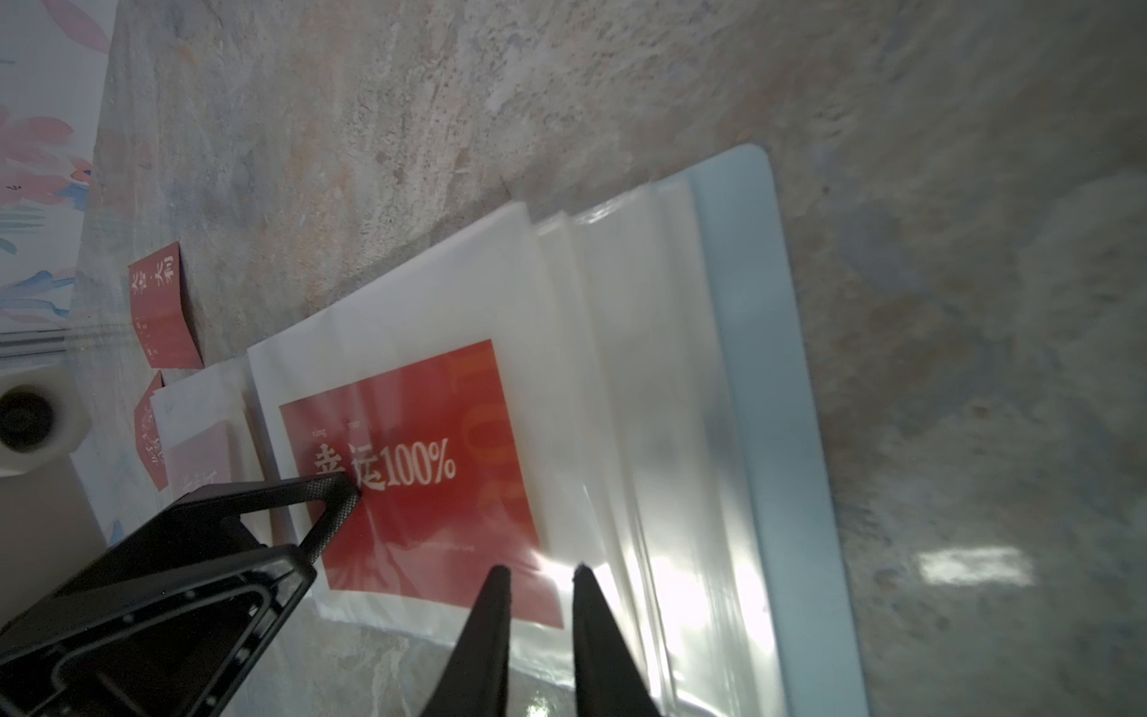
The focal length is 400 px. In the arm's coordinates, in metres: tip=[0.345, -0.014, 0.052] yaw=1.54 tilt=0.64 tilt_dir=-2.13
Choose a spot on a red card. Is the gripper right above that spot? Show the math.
Red card: pixel (412, 429)
Going straight down, the gripper lands at: (618, 510)
Gap right in the image ≈ -0.088 m
Gap up in the image ≈ 0.011 m
Image right, in the arm's axes = (cos(yaw), sin(yaw)) = (cos(1.54), sin(1.54)) = (0.031, 1.000)
Image up, in the arm's axes = (-sin(yaw), cos(yaw)) = (-1.000, 0.031)
Move = gap right × image right + gap up × image up = -0.088 × (0.031, 1.000) + 0.011 × (-1.000, 0.031) = (-0.014, -0.088) m
New position = tip + move = (0.345, -0.014) + (-0.014, -0.088) = (0.331, -0.102) m
Length of the move = √((-0.014)² + (-0.088)²) = 0.089 m
Lined up (within 0.02 m)? 0.089 ≥ 0.02, so no
